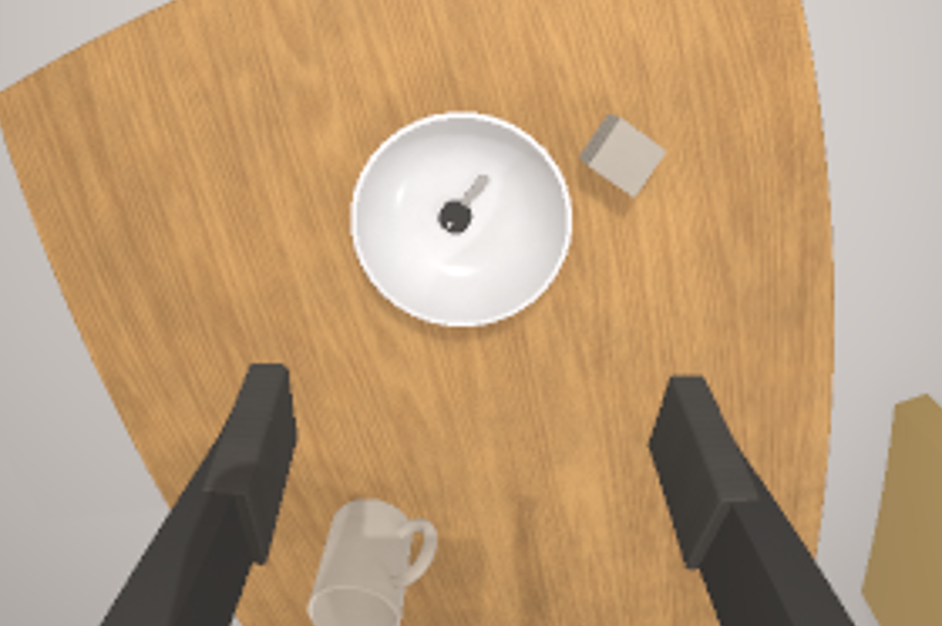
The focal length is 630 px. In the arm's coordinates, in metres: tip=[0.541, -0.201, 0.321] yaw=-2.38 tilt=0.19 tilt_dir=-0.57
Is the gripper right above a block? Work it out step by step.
Block: at (624, 153)
Spot straight below the gripper: (473, 175)
Gap right in the image ≈ 0.087 m
Gap up in the image ≈ 0.025 m
Image right, in the arm's axes = (cos(yaw), sin(yaw)) = (cos(-2.38), sin(-2.38)) = (-0.724, -0.690)
Image up, in the arm's axes = (-sin(yaw), cos(yaw)) = (0.690, -0.724)
Move = gap right · image right + gap up · image up = 0.087 · (-0.724, -0.690) + 0.025 · (0.690, -0.724) = (-0.046, -0.078) m
Target = tip + move = (0.541, -0.201) + (-0.046, -0.078) = (0.495, -0.279) m
Length of the move = √((-0.046)² + (-0.078)²) = 0.091 m
Lined up (within 0.02 m)? 0.091 ≥ 0.02, so no
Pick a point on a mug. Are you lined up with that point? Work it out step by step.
Mug: at (368, 563)
Spot straight below the gripper: (473, 175)
Gap right in the image ≈ -0.061 m
Gap up in the image ≈ -0.264 m
Image right, in the arm's axes = (cos(yaw), sin(yaw)) = (cos(-2.38), sin(-2.38)) = (-0.724, -0.690)
Image up, in the arm's axes = (-sin(yaw), cos(yaw)) = (0.690, -0.724)
Move = gap right · image right + gap up · image up = -0.061 · (-0.724, -0.690) + (-0.264) · (0.690, -0.724) = (-0.138, 0.233) m
Target = tip + move = (0.541, -0.201) + (-0.138, 0.233) = (0.403, 0.032) m
Length of the move = √((-0.138)² + 0.233²) = 0.271 m
Lined up (within 0.02 m)? 0.271 ≥ 0.02, so no
